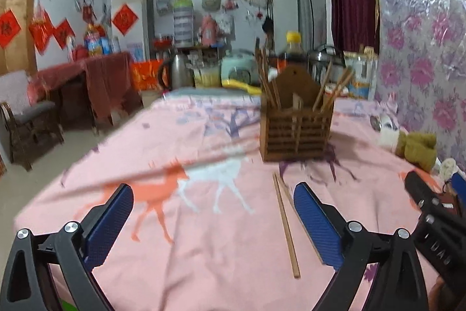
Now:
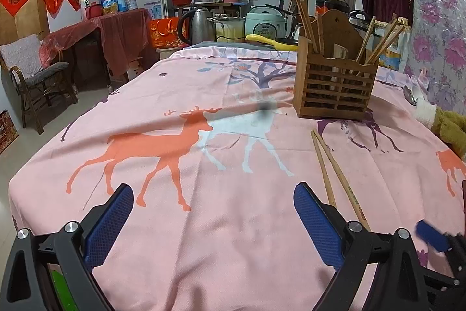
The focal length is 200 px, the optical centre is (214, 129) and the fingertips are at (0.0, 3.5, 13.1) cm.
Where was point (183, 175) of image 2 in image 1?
[167, 216]
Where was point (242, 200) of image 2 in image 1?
[213, 234]
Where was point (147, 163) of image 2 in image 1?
[137, 207]
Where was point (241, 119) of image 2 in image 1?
[213, 167]
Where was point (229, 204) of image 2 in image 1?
[203, 238]
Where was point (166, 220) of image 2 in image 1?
[156, 251]
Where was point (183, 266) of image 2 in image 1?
[170, 282]
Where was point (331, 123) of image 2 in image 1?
[292, 165]
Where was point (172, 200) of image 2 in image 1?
[159, 236]
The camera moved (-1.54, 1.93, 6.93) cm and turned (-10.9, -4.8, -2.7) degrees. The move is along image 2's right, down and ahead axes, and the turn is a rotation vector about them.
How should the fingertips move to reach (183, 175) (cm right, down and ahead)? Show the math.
In image 1: (167, 216)
Lens distortion: small
Without the rotation = (167, 216) rotated by (10.9, 4.8, 2.7) degrees = (184, 171)
Disparity in y = 171 - 175 = -4 px, too small to triangulate
Depth by eye ≈ 23.3 cm
Right of the camera ≈ -3.6 cm
Down from the camera ≈ 5.6 cm
Offset = (right, down, depth) - fingertips = (-3.6, 5.6, 23.3) - (0.0, 3.5, 13.1) = (-3.6, 2.1, 10.2) cm
Between the fingers? no
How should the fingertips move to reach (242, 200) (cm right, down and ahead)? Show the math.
In image 1: (213, 234)
Lens distortion: too large to triangulate
Depth by eye ≈ 20.2 cm
Right of the camera ≈ 3.0 cm
Down from the camera ≈ 7.6 cm
Offset = (right, down, depth) - fingertips = (3.0, 7.6, 20.2) - (0.0, 3.5, 13.1) = (3.0, 4.1, 7.1) cm
Between the fingers? no
